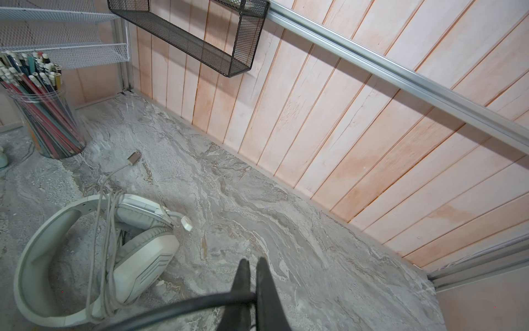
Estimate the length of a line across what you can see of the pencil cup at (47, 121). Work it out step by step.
Real size ≈ 14.5 cm
Opposite edges: (37, 93), (62, 158)
Size in the image = √((62 − 37)² + (158 − 93)²) = 70 px
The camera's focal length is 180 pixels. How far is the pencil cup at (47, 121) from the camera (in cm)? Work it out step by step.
Depth = focal length × real size / size in the image = 180 × 14.5 / 70 = 37.3 cm
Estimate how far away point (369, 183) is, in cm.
51.7
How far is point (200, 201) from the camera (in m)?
0.46
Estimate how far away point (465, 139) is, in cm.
38.8
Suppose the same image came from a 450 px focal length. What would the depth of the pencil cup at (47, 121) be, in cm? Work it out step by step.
Depth = focal length × real size / size in the image = 450 × 14.5 / 70 = 93.2 cm
